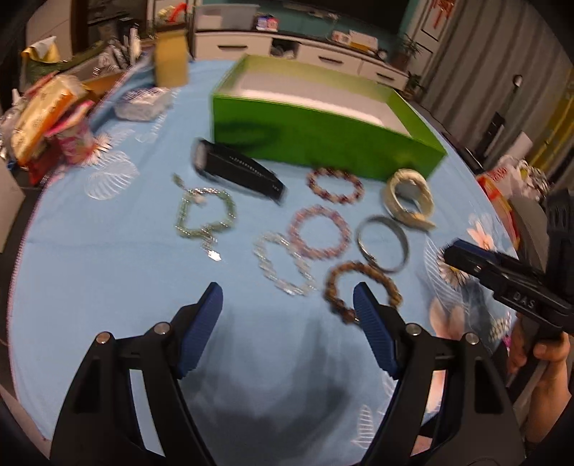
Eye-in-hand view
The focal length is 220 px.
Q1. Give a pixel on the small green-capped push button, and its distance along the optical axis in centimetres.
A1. I don't see any small green-capped push button in this image.

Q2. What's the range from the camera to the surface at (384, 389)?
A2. Approximately 12.6 cm

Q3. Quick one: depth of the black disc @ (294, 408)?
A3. This photo doesn't show any black disc.

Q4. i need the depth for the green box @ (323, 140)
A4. Approximately 21.2 cm

